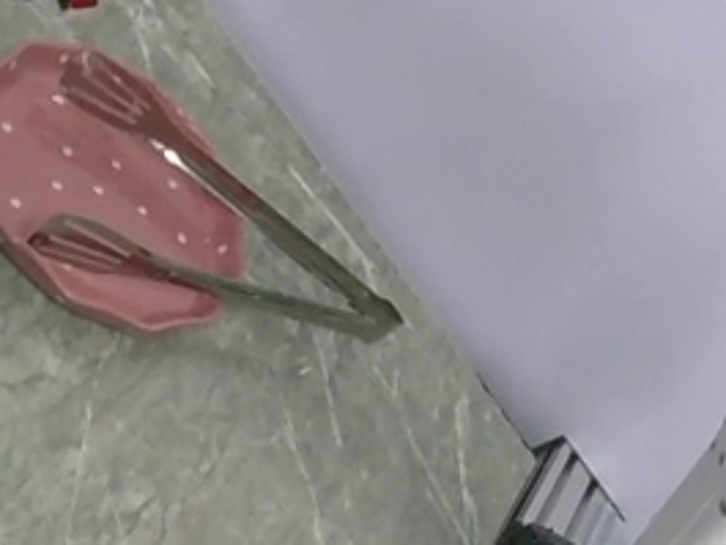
Camera-wise, pixel 647,69 or pixel 335,538, which is closer?

Pixel 335,538

How much distance lies between pixel 149,151 and pixel 36,119, point to point in centimetres?

8.3 centimeters

Tell me the distance from the viewpoint to pixel 36,119. [centimetres]

63.4 centimeters

Which lies at a shorter distance from the camera: pixel 387,113 or pixel 149,151?

Pixel 149,151

Please tell me the depth of pixel 721,395 as seen from the camera. [centimetres]

85.8 centimeters

how far between pixel 647,69 and pixel 721,395
[centimetres]

25.7 centimeters

